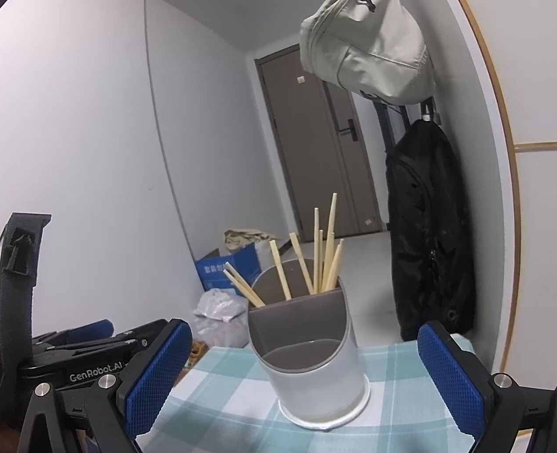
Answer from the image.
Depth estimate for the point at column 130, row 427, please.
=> I'd say 5.6 cm.
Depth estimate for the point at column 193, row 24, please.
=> I'd say 172.1 cm.
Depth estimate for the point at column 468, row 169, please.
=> I'd say 34.6 cm.
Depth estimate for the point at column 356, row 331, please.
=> I'd say 107.5 cm.
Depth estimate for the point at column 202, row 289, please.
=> I'd say 152.3 cm.
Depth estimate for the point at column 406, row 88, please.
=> I'd say 33.6 cm.
